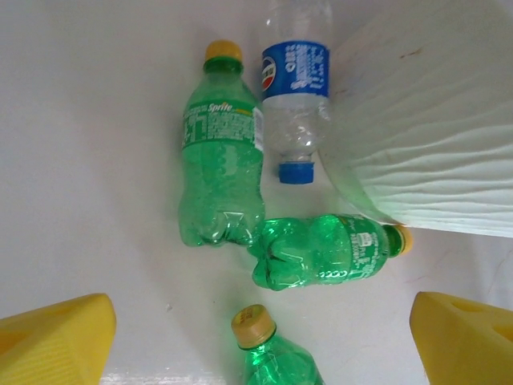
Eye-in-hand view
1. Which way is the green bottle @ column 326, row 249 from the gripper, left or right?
right
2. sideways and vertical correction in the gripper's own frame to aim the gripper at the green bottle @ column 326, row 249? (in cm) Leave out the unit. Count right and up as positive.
5.1, -7.3
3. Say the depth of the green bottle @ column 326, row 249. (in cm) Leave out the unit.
24.2
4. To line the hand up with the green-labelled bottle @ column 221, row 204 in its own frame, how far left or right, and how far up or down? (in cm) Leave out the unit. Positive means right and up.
-2.6, -2.5
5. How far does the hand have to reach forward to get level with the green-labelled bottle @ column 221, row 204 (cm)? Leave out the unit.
11.4
